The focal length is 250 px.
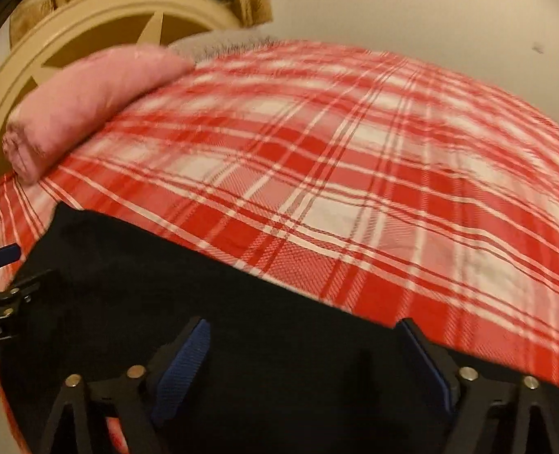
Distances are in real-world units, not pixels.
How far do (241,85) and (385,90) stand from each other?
0.310 meters

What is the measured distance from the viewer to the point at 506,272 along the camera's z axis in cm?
15.3

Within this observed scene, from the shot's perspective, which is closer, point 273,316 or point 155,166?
point 273,316

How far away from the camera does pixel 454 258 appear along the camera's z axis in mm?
175

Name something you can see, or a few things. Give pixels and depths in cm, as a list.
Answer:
- black cloth (216, 296): 16.6 cm

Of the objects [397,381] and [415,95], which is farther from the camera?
[415,95]

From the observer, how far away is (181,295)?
168 mm

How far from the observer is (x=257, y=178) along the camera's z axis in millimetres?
267

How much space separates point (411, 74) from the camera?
1.870 ft

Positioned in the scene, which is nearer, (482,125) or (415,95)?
(482,125)

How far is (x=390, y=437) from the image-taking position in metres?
0.096

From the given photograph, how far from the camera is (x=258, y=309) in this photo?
159 millimetres

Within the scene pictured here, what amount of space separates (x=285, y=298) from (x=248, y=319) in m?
0.028

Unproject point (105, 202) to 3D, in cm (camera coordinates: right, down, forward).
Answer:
(-22.7, -3.7, 27.0)

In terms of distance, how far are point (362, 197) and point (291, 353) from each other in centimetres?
16.3

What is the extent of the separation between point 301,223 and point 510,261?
208mm

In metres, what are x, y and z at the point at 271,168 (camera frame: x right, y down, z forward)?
(-0.009, -0.065, 0.277)

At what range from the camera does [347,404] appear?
0.377 feet
